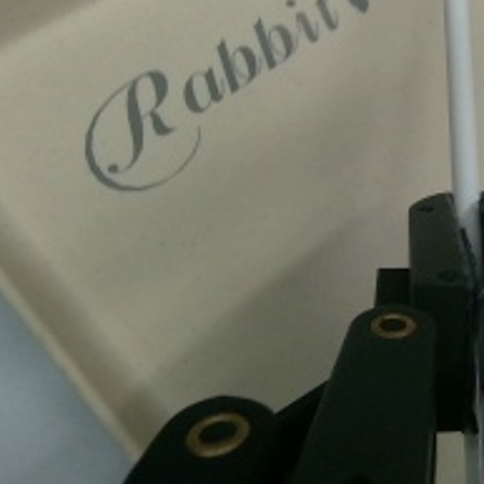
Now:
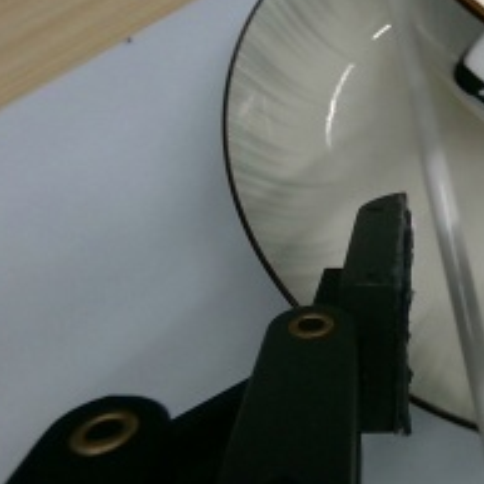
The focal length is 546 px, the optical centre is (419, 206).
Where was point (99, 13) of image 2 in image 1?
out of view
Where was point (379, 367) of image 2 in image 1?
on the gripper
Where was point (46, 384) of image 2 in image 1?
out of view
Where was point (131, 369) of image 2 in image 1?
out of view
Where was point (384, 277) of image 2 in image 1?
on the gripper
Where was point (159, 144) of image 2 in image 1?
out of view
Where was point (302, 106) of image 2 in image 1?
out of view
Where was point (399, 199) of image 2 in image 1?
on the gripper
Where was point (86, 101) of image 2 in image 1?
out of view
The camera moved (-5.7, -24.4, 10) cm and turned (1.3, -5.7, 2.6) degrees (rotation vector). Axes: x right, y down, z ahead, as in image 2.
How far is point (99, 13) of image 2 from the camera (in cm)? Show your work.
Match in image 1: out of view, so can't triangulate
Depth by eye ≈ 21.5 cm
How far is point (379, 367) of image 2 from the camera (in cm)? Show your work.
Match in image 1: it moves with the camera, so can't triangulate
Depth by eye ≈ 7.2 cm
